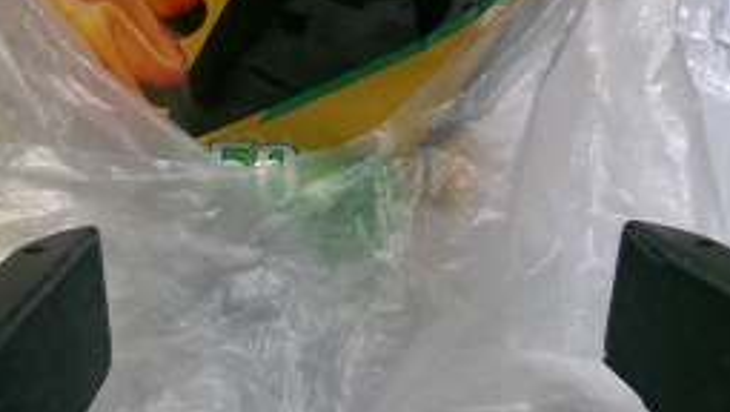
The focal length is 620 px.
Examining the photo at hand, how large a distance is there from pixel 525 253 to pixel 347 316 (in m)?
0.055

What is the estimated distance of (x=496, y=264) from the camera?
0.569 ft

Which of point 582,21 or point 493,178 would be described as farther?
point 582,21

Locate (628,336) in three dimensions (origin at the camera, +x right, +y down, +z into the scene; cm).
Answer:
(3.7, 1.9, 9.2)

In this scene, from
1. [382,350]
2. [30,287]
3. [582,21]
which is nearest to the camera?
[30,287]

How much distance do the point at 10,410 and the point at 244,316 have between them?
8.6cm

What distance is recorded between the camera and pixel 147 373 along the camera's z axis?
12.9 centimetres

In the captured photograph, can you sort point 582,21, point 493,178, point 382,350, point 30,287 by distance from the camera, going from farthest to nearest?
1. point 582,21
2. point 493,178
3. point 382,350
4. point 30,287

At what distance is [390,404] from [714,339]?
0.254 feet

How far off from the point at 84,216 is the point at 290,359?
0.060 m

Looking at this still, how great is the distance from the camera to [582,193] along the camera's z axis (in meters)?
0.190

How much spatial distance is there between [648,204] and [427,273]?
74 mm

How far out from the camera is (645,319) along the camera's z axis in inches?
3.50

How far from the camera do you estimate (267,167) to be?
0.163m

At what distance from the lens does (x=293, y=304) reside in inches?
5.99

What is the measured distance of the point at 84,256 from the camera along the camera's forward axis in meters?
0.082

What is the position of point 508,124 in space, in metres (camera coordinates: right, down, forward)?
(0.043, -0.025, 0.193)

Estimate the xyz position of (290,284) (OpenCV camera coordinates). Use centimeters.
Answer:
(-1.9, 2.0, 15.6)

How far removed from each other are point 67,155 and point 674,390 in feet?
0.434

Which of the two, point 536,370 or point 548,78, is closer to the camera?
point 536,370

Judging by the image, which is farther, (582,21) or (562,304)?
(582,21)

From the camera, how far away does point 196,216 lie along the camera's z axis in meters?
0.157

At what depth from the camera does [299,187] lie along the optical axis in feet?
0.543
